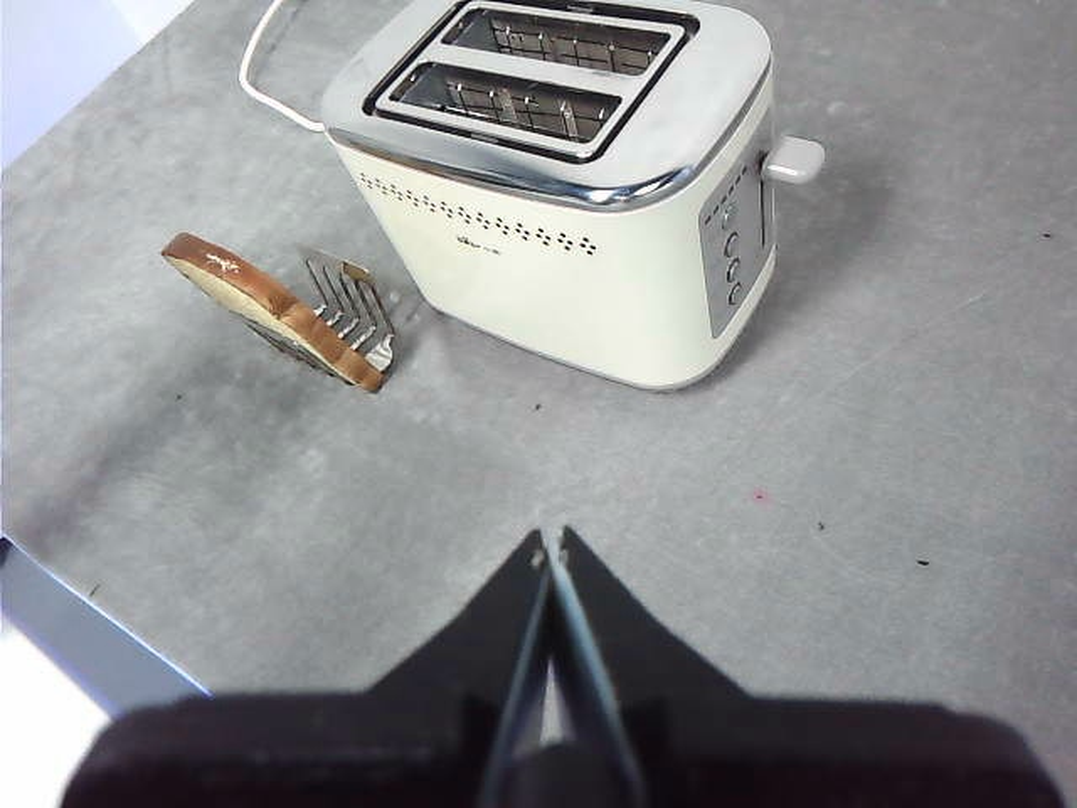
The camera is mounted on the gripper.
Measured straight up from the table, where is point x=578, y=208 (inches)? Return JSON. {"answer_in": 7}
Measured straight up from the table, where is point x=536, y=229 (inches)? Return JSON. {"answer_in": 6}
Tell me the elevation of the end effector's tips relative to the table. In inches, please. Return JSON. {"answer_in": 12}
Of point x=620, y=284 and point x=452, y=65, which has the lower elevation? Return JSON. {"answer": "point x=620, y=284"}
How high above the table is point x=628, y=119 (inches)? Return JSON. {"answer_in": 7}
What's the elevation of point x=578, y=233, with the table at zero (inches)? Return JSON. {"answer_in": 6}
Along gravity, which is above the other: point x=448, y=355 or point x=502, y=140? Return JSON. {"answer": "point x=502, y=140"}
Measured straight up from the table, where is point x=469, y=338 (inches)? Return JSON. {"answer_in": 0}
